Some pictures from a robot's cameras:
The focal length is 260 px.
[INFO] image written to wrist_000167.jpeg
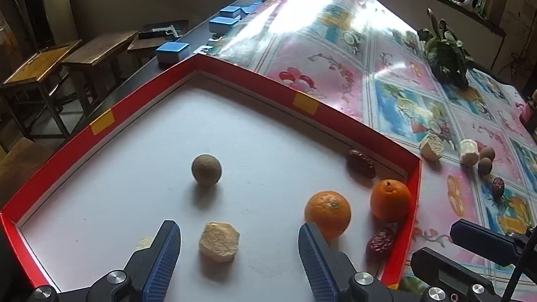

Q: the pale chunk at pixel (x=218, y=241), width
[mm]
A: 25
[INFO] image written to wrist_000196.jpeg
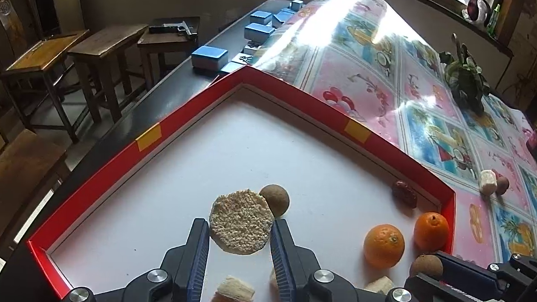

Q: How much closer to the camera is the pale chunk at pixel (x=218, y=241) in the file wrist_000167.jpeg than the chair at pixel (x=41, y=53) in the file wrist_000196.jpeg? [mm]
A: 800
